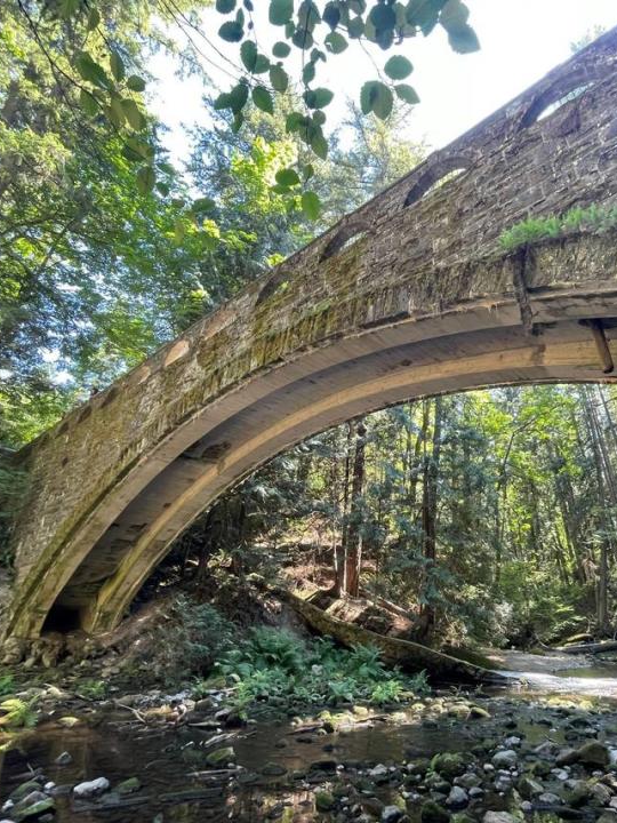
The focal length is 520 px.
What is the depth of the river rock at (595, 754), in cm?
364.3
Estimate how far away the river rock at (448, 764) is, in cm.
353.3
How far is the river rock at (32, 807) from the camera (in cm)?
279.9
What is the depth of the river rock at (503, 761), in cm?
369.3
